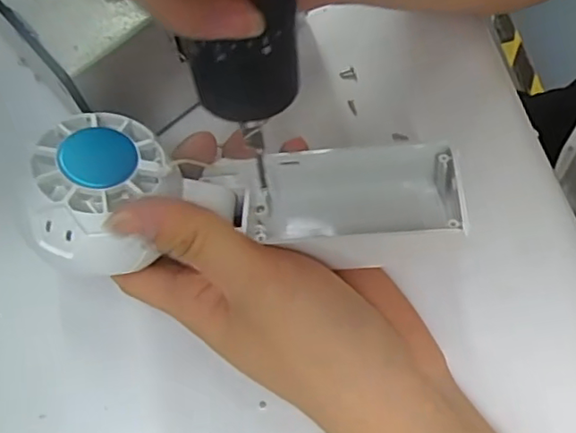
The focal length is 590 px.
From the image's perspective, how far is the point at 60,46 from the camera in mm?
216

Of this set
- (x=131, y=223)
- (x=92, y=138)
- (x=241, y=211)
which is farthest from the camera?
(x=241, y=211)

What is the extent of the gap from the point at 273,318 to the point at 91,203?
0.254ft

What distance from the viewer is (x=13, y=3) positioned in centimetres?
22.2

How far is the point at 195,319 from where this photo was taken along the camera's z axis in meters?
0.23

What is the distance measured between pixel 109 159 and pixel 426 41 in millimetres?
174

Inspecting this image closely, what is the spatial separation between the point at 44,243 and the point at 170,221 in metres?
0.05

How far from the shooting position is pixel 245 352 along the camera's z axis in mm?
208

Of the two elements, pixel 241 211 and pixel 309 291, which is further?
pixel 241 211

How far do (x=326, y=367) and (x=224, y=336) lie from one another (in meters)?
0.04

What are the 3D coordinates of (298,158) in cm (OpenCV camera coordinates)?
(0.4, -2.4, 24.1)

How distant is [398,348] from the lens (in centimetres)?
20.9

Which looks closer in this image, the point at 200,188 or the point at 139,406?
the point at 200,188

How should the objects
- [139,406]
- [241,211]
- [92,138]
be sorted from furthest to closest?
[139,406] > [241,211] > [92,138]

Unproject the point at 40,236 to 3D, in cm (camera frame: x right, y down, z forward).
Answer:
(-8.8, 0.7, 21.0)

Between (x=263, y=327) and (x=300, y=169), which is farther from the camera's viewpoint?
(x=300, y=169)

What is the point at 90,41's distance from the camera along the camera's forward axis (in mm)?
217

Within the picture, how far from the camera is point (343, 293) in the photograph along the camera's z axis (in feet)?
0.67

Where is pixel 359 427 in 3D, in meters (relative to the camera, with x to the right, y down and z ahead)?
(0.024, 0.071, 0.197)

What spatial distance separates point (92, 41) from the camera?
217 mm

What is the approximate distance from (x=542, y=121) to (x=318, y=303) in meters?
0.42

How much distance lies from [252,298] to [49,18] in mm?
130

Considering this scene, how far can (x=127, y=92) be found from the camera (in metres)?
0.24
